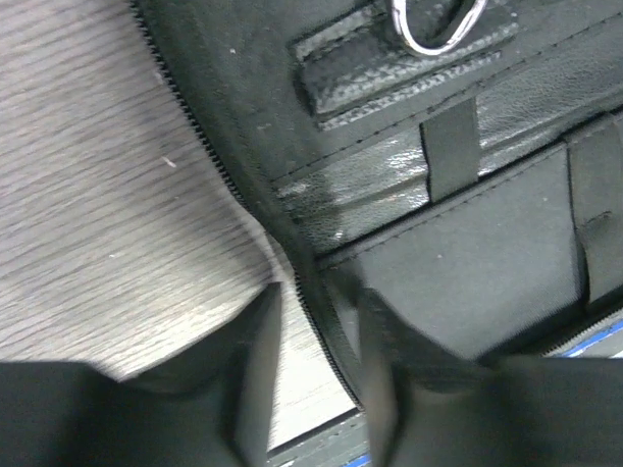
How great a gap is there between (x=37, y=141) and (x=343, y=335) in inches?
4.46

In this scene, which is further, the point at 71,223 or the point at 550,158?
the point at 550,158

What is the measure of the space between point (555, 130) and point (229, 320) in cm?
11.9

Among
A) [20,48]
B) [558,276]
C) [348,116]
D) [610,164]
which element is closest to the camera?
[20,48]

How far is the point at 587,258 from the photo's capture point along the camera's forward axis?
7.45 inches

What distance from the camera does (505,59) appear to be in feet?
0.386

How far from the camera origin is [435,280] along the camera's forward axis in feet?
0.543

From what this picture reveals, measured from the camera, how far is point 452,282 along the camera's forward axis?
169 mm

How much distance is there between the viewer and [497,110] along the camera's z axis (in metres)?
0.128

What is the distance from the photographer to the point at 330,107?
10.5cm

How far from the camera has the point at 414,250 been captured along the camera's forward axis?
0.152 m

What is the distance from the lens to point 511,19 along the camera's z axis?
0.348 ft

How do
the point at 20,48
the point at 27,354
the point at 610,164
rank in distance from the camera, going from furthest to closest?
the point at 610,164 → the point at 27,354 → the point at 20,48

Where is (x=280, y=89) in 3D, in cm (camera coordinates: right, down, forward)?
(-0.7, -3.3, 10.3)

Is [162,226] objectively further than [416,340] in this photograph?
Yes

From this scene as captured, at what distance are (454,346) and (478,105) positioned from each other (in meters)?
0.113

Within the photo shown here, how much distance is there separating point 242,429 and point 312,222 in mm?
73

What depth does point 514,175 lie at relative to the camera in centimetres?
14.7

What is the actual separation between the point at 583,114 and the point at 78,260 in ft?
0.530

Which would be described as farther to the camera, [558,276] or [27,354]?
[558,276]

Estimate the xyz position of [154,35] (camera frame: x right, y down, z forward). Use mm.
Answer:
(-31, -39, 87)

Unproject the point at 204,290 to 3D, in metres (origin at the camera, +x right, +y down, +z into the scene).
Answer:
(-0.035, 0.018, 0.144)

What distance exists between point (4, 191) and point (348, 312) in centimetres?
10.7
